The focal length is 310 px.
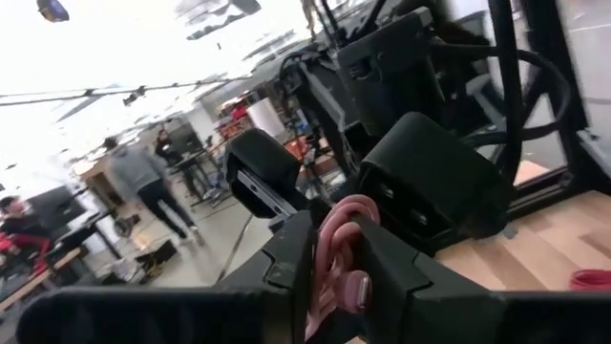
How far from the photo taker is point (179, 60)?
15.814ft

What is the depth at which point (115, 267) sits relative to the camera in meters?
3.613

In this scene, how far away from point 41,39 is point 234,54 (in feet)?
7.824

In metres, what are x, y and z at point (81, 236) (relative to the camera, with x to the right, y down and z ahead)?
(-2.553, 0.699, 3.454)

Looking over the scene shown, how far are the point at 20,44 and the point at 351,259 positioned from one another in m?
4.762

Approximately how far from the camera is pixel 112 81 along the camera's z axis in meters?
4.508

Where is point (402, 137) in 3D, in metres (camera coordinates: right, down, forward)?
(0.041, -0.016, 0.133)

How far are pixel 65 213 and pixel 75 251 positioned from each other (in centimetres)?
52.1

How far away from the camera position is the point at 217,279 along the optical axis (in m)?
3.011

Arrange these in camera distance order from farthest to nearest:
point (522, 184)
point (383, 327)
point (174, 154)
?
point (174, 154) > point (522, 184) > point (383, 327)

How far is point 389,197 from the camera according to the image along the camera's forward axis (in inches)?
5.69

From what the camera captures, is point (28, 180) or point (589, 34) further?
point (28, 180)

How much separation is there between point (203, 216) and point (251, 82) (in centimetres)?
241.4

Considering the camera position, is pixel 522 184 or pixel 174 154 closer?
pixel 522 184

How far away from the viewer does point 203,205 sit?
580.6 cm

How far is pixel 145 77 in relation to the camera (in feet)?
15.589

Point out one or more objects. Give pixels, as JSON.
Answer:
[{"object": "pink coiled USB cable", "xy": [336, 257]}]

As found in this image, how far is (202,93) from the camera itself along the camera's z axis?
16.815ft
